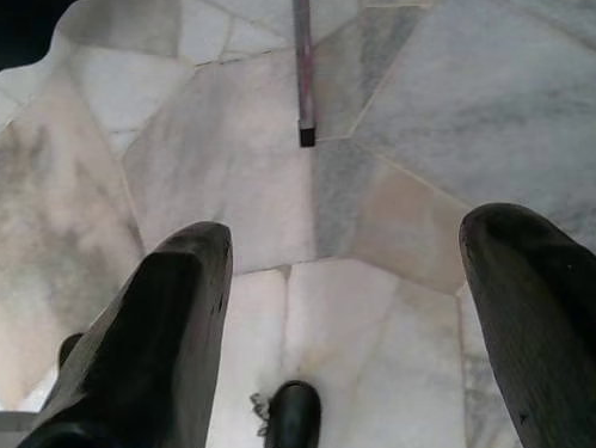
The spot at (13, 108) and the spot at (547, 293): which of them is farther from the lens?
The spot at (13, 108).
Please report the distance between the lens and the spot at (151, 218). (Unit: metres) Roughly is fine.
Roughly 0.69 meters.
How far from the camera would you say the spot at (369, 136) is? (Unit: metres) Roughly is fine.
Roughly 0.69 meters.
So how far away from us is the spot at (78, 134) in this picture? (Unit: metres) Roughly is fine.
Roughly 0.71 meters.
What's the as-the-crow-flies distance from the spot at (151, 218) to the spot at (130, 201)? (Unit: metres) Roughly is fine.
Roughly 0.04 meters.
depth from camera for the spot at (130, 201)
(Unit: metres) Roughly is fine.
Roughly 0.70 meters.
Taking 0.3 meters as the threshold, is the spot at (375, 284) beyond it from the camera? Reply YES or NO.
YES.
